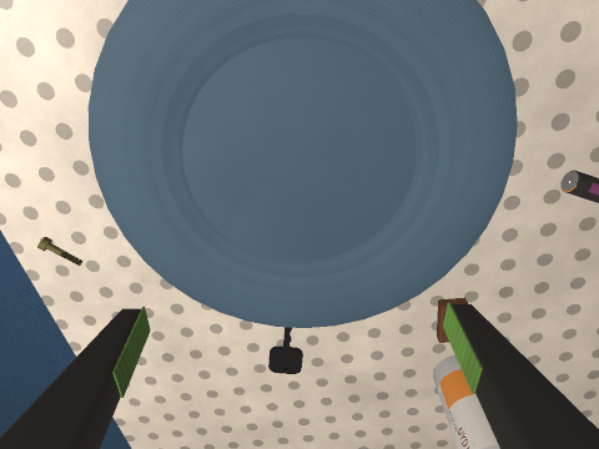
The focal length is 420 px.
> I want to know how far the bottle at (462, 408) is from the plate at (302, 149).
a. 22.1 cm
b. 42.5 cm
a. 22.1 cm
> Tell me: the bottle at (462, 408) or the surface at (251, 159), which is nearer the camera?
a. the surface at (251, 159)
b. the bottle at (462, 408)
a. the surface at (251, 159)
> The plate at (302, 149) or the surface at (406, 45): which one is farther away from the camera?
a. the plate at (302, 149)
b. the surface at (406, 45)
a. the plate at (302, 149)
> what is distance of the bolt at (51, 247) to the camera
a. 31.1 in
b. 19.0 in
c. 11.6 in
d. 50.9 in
c. 11.6 in
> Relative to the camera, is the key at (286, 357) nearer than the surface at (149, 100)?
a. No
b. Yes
a. No
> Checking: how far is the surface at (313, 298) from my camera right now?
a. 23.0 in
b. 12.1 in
b. 12.1 in
